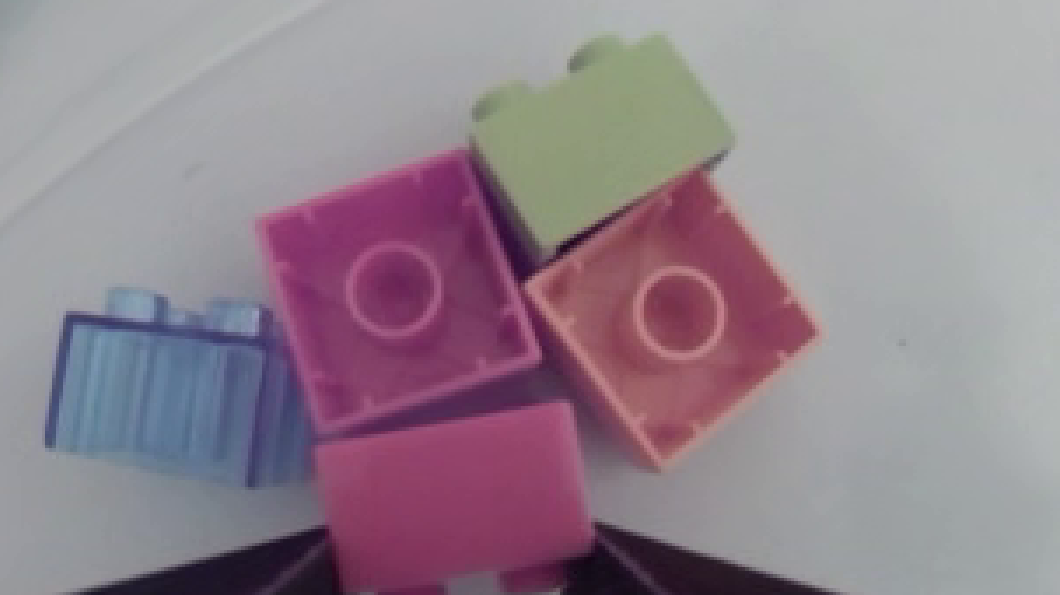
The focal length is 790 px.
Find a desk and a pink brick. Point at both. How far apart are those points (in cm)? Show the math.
Desk: pixel (1054, 180), depth: about 12.9 cm
Pink brick: pixel (449, 498), depth: about 8.8 cm
Difference in the image plane: about 13.4 cm
Depth difference = 12.9 - 8.8 = 4.1 cm
Straight-line distance = sqrt(difference in the image plane^2 + depth difference^2) = sqrt(13.4^2 + 4.1^2) = 14.0 cm
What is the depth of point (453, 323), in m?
0.11
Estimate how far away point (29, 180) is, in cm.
13.5
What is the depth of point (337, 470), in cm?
8.8
